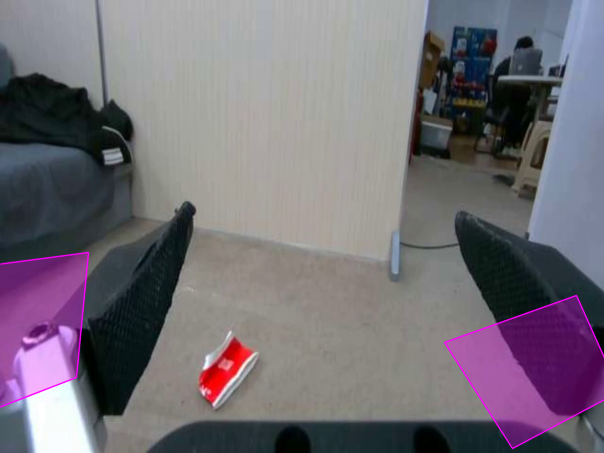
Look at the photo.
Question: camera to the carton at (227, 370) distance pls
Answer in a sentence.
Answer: Measured from the camera, the carton at (227, 370) is 0.718 m away.

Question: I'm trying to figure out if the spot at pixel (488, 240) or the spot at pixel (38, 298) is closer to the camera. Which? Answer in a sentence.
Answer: Checking the spot at pixel (488, 240) against the spot at pixel (38, 298), the one with less depth is the spot at pixel (488, 240).

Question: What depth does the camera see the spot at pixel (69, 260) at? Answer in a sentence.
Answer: From the viewpoint of this photo, the spot at pixel (69, 260) is 1.125 m away.

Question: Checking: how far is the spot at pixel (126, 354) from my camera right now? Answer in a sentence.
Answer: The camera depth at the spot at pixel (126, 354) is 0.077 m.

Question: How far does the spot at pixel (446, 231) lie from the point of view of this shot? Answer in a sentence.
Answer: The spot at pixel (446, 231) lies at roughly 1.725 m from the camera.

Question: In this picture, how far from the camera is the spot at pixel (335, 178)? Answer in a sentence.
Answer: From the lens, the spot at pixel (335, 178) is about 1.298 m away.

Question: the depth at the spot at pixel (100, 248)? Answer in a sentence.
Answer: The camera sees the spot at pixel (100, 248) at a depth of 1.225 m.

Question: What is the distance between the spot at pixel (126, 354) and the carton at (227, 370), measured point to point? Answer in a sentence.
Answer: Going straight from the spot at pixel (126, 354) to the carton at (227, 370) covers 0.693 m.

